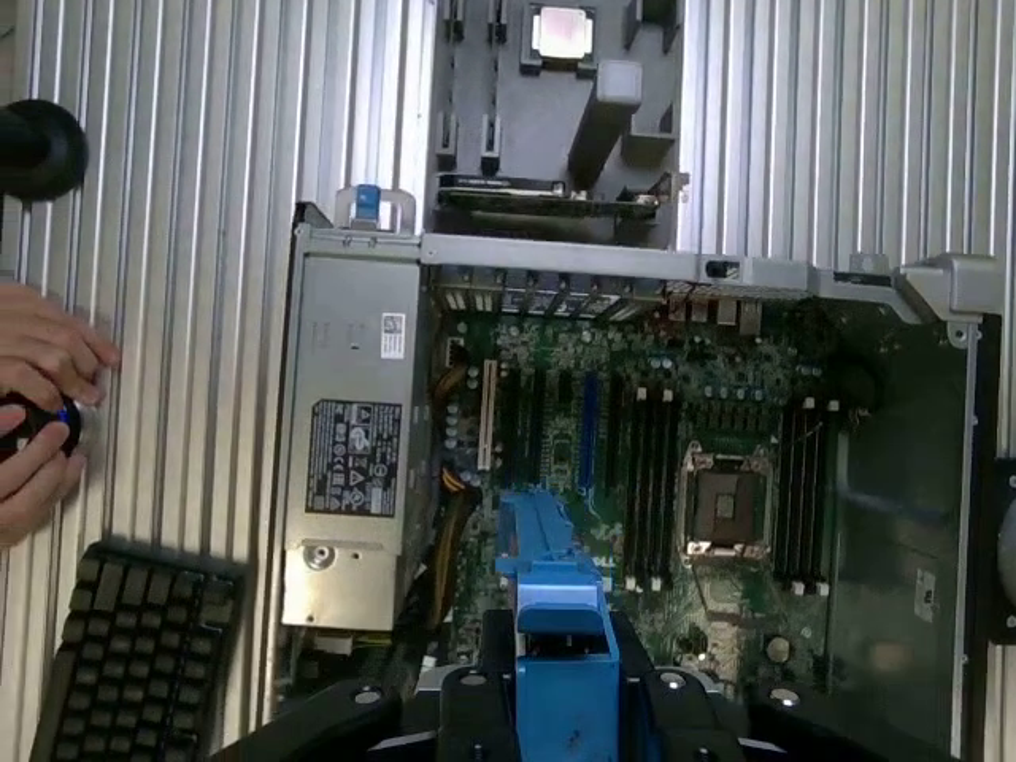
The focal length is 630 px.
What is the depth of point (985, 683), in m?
0.366
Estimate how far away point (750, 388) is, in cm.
50.7
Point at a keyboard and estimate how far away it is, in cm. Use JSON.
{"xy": [150, 626], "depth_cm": 47.0}
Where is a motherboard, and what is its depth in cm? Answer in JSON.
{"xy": [678, 424], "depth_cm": 50.4}
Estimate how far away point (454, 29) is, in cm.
50.9
